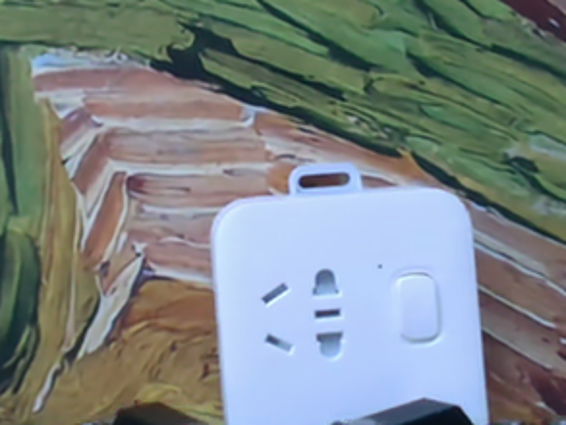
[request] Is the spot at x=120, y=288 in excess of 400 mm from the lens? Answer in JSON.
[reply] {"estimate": false}
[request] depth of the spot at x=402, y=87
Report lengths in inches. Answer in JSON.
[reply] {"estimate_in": 11}
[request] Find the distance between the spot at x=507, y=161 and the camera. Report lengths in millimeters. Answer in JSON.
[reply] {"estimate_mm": 271}
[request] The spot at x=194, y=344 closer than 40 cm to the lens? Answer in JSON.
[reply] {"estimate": true}
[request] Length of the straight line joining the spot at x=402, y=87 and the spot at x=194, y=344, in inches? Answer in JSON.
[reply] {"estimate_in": 4}
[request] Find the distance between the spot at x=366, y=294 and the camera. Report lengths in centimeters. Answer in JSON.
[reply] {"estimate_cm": 24}
